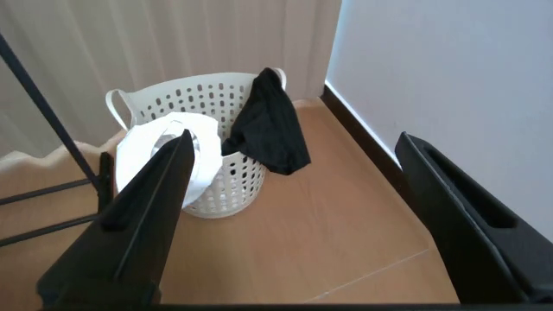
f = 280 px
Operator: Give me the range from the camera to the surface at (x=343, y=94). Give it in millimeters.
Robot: The depth of the surface at (x=343, y=94) is 1208 millimeters.
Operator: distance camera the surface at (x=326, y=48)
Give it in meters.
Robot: Relative to the camera, the surface at (x=326, y=48) sits at a depth of 1.171 meters.
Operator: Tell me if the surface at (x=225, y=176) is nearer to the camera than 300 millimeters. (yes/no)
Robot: no
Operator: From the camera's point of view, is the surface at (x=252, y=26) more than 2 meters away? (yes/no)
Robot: no
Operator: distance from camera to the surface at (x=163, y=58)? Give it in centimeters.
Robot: The distance from the camera to the surface at (x=163, y=58) is 96.7 centimeters.
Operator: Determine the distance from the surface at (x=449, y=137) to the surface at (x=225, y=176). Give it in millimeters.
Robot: The segment joining the surface at (x=449, y=137) and the surface at (x=225, y=176) has a length of 619 millimeters.
